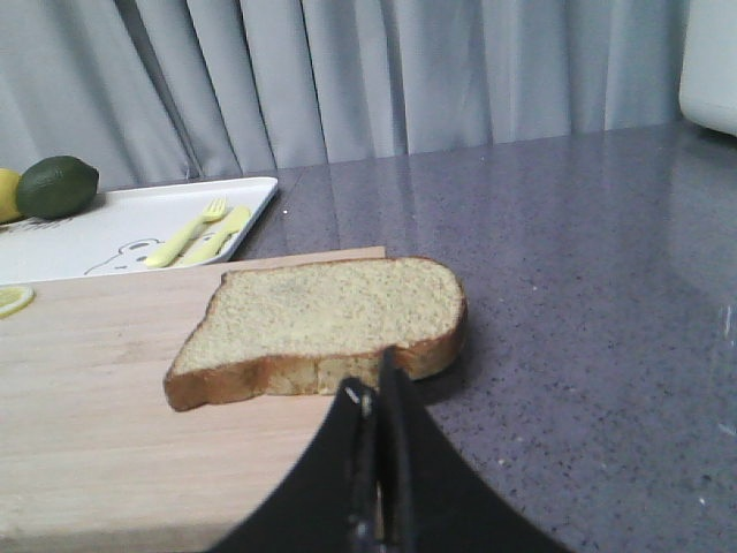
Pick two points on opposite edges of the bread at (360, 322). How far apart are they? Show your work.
Real size ≈ 13.9 cm
Endpoints: (185, 343), (466, 311)
Apparent size = √((466 − 185)² + (343 − 311)²) = 283 px
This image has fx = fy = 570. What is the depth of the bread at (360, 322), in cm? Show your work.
Depth = focal length × real size / apparent size = 570 × 13.9 / 283 = 28.0 cm
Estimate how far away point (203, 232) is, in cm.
54.0
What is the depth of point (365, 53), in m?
0.714
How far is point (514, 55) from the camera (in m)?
0.671
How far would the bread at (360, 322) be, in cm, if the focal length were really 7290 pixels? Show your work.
Depth = focal length × real size / apparent size = 7290 × 13.9 / 283 = 358.1 cm
